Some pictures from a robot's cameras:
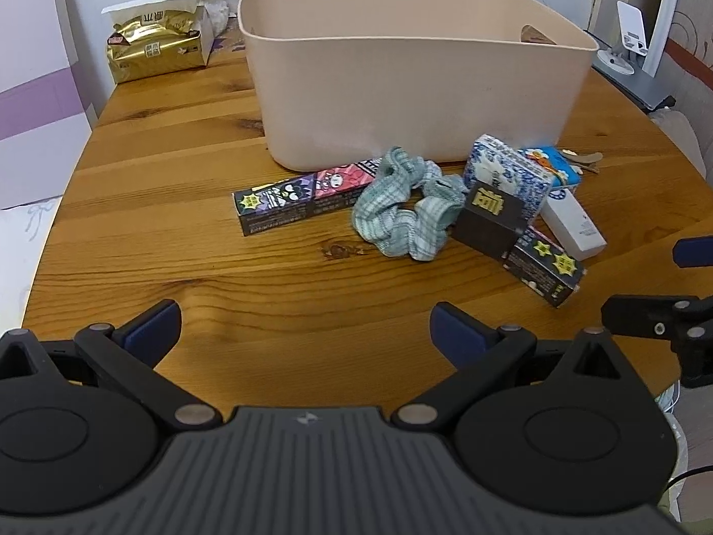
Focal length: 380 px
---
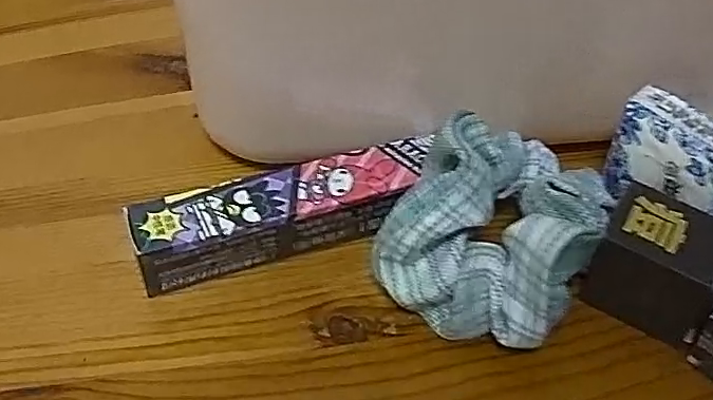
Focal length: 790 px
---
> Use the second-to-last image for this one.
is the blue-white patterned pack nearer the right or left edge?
right
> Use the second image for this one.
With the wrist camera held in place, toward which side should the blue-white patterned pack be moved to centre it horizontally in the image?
left
